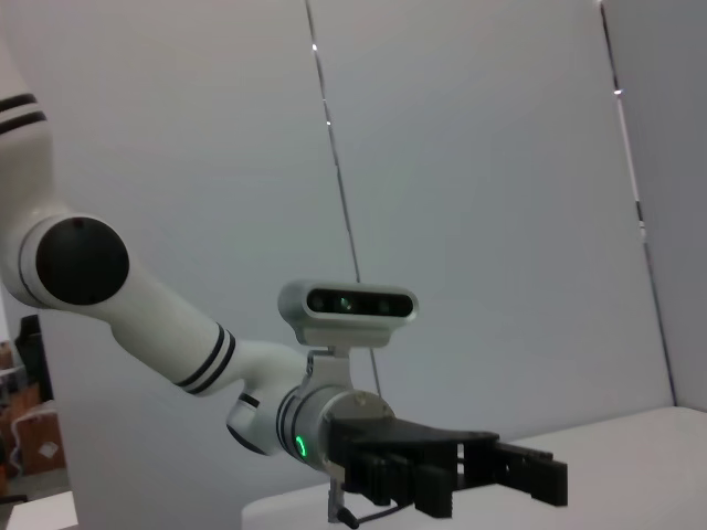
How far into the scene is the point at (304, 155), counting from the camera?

83.7 cm

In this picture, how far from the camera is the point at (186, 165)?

81.4 cm

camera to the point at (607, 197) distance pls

90.6 cm

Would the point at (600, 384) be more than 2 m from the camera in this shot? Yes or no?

no

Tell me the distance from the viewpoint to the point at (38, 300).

43.4 cm

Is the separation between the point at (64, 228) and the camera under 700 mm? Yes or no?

yes

